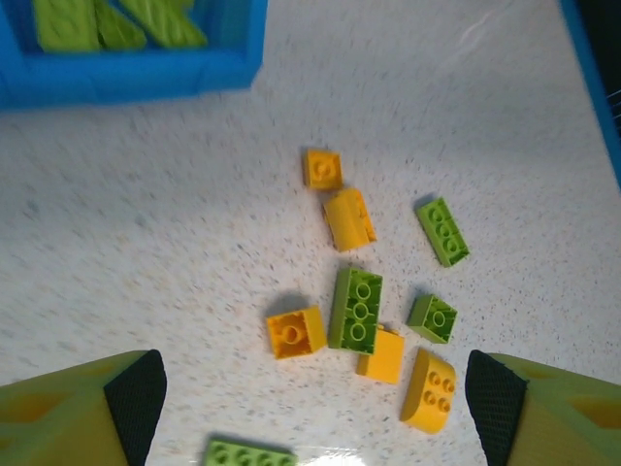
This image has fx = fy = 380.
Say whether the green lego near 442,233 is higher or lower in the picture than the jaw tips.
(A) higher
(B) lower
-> (A) higher
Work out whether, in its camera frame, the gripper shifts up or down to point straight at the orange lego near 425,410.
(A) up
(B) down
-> (B) down
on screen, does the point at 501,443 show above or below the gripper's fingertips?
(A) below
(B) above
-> (A) below
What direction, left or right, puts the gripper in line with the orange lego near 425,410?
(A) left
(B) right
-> (B) right
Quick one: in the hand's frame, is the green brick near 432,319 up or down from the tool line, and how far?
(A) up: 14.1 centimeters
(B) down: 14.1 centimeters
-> (B) down: 14.1 centimeters
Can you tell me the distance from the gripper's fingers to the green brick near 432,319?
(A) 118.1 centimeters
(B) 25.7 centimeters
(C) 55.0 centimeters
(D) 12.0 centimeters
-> (B) 25.7 centimeters
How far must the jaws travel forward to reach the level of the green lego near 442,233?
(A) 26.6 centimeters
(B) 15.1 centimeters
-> (A) 26.6 centimeters
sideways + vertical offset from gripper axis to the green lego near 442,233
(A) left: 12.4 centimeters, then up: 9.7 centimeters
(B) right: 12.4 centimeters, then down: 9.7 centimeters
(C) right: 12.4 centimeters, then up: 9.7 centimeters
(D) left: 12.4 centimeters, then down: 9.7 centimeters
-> (B) right: 12.4 centimeters, then down: 9.7 centimeters
